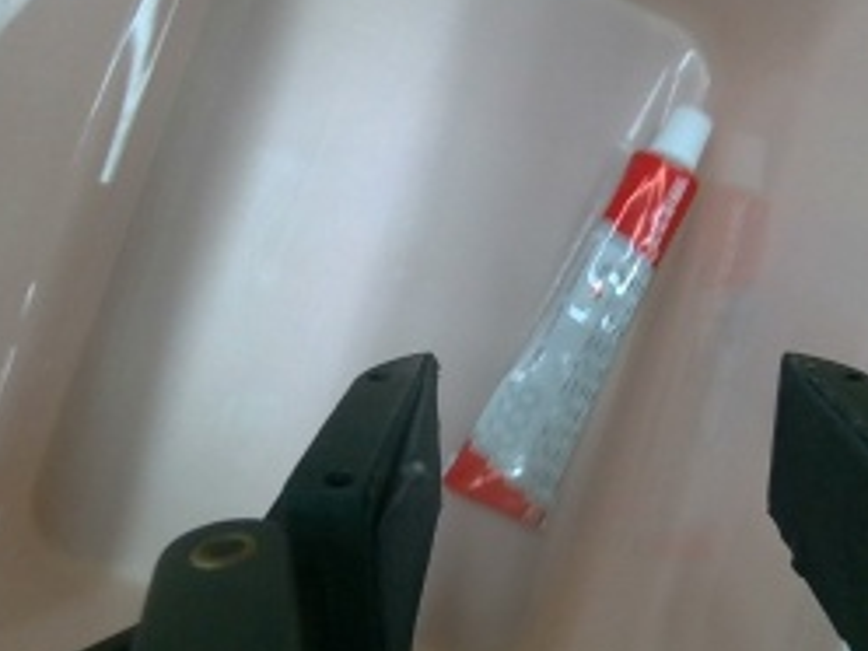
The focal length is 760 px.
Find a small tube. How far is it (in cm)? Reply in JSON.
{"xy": [505, 470], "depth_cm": 21.7}
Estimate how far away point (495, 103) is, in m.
0.22
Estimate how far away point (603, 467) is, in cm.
22.6
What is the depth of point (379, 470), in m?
0.08
